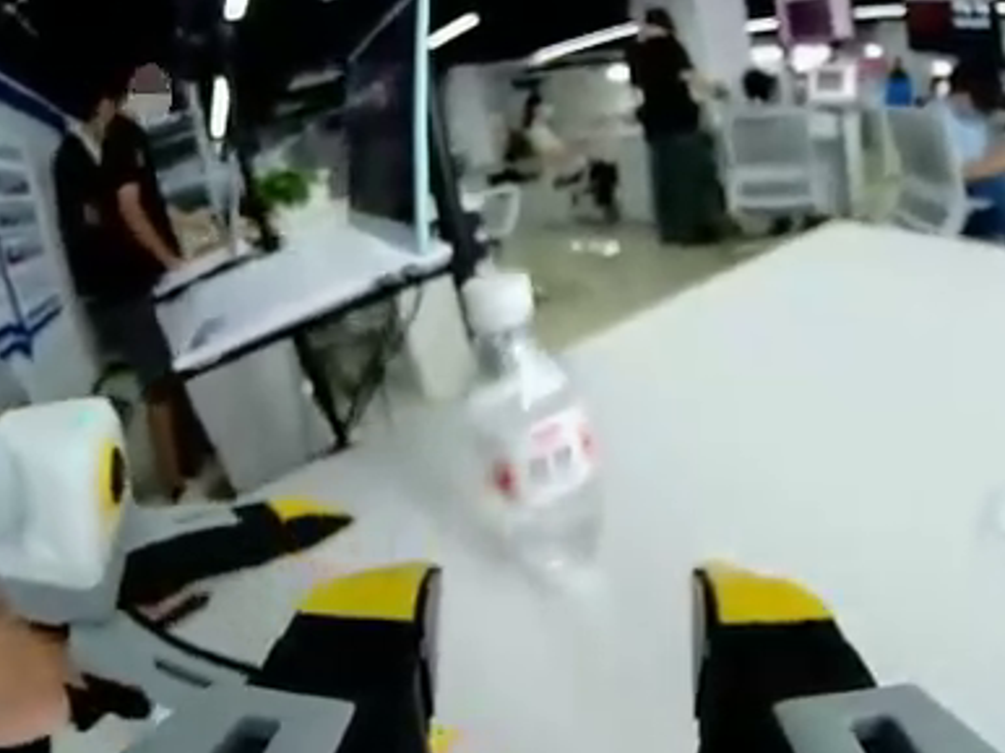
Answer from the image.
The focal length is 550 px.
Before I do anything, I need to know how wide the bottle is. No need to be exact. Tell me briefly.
6 cm, roughly.

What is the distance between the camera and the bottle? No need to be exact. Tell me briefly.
Estimated at 26 cm.

